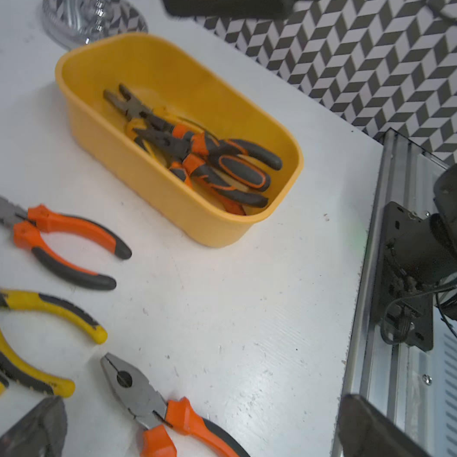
Q1. What left-right shift would put the TCP in line with the pliers @ x=152, y=404 (m)?
A1. left 0.025

Q2. How much does the wrist need to advance for the fingertips to be even with the pliers @ x=152, y=404 (m)? Just the number.
A2. 0.069

